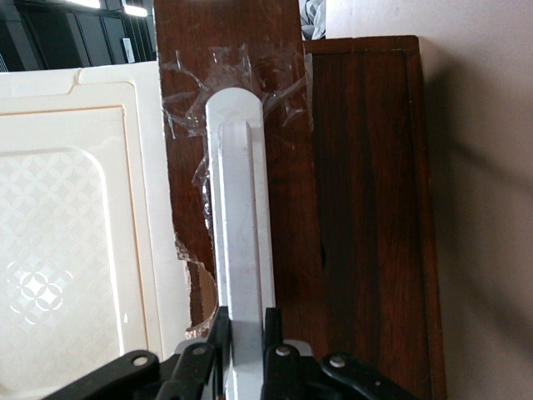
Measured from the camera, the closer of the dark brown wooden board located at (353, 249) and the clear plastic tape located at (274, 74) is the clear plastic tape.
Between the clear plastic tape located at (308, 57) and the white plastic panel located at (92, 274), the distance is 24.4 cm.
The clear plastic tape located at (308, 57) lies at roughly 17.9 cm from the camera.
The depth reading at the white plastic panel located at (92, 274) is 27.6 cm.
